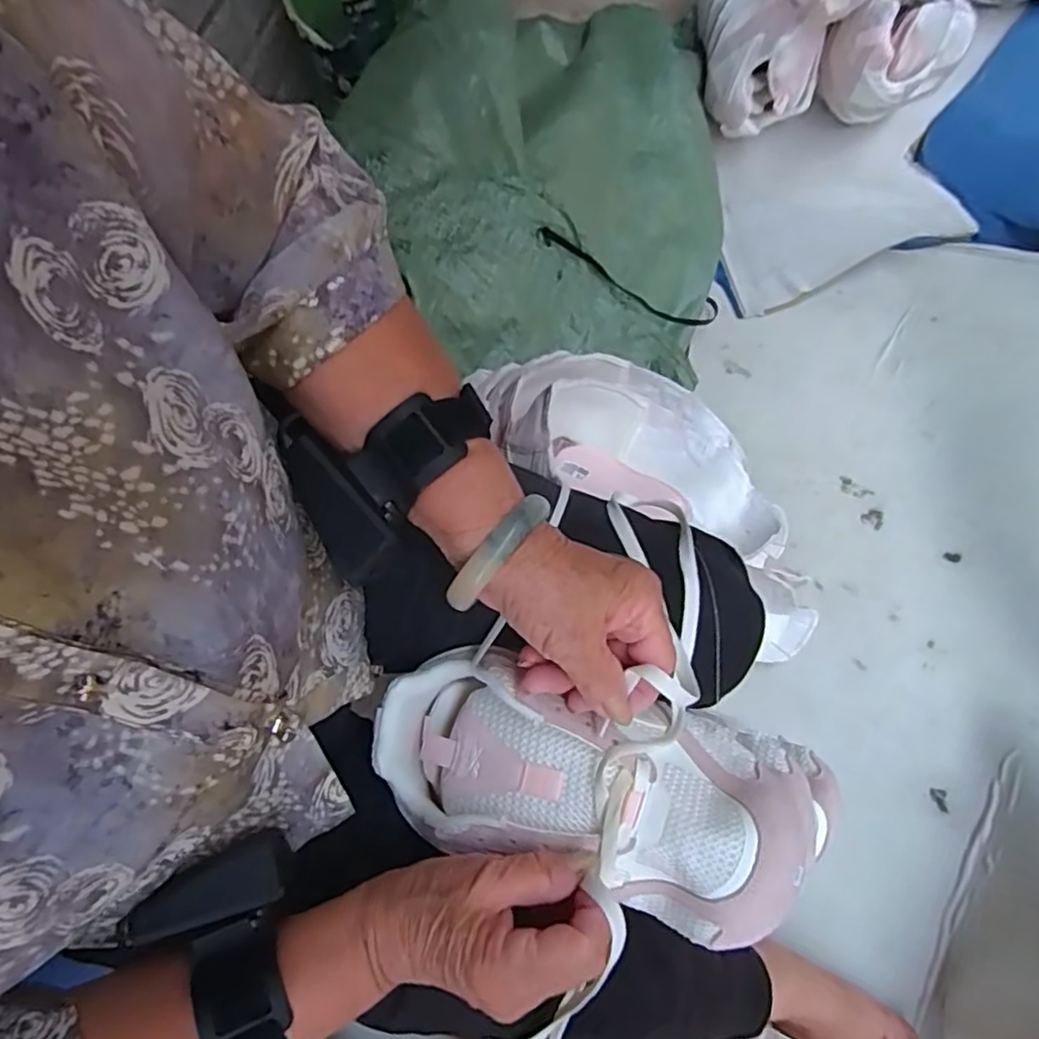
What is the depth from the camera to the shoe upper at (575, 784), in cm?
36.5
